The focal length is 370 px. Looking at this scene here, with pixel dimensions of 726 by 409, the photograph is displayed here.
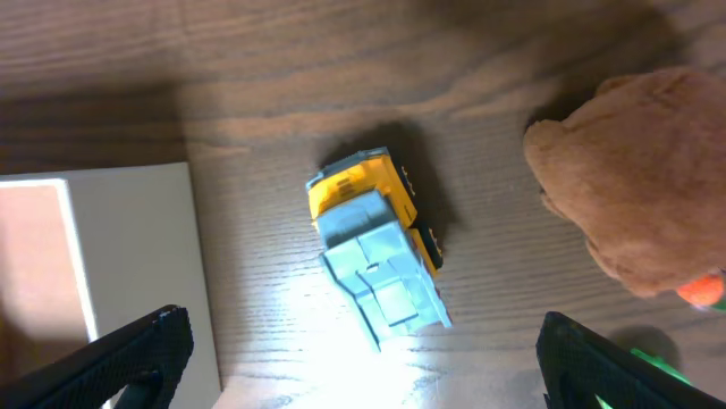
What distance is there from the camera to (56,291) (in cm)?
29.6

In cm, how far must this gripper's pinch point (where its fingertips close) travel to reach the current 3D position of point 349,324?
18.5

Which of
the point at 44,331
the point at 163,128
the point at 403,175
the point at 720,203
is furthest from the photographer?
the point at 44,331

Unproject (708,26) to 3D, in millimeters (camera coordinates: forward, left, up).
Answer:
(214, -203, 103)

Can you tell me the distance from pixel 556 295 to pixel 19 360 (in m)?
0.434

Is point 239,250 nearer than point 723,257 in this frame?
No

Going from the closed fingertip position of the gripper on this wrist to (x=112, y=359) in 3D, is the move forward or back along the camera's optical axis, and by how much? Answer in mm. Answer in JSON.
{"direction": "back", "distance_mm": 25}

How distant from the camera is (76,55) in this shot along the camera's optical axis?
26.2 cm

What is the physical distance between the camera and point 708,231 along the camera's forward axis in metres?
0.158

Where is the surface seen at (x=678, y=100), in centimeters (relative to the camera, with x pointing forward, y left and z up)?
(15.7, -13.8, 4.4)

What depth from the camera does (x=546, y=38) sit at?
0.225 meters

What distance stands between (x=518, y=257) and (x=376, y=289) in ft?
0.373

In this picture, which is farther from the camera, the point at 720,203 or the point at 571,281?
the point at 571,281

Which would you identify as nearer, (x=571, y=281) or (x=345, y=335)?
(x=571, y=281)

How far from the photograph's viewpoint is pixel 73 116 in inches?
10.63

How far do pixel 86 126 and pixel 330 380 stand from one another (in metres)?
0.263

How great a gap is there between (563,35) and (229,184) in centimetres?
23.9

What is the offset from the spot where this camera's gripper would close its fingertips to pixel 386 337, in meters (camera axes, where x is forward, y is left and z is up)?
(0.109, -0.015, -0.040)

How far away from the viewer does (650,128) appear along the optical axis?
0.158 metres

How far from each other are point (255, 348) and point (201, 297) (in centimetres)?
5.8

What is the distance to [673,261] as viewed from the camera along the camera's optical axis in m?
0.176

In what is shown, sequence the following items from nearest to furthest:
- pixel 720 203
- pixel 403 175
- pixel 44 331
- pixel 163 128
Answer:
pixel 720 203, pixel 403 175, pixel 163 128, pixel 44 331

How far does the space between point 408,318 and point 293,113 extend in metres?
0.152

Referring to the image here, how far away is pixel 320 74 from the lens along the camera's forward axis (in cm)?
24.4

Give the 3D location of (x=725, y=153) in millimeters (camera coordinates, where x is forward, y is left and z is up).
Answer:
(147, -147, 20)

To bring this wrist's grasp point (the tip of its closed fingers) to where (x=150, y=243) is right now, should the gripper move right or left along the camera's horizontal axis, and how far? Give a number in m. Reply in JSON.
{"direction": "left", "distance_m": 0.125}

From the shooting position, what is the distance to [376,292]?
19.5 cm
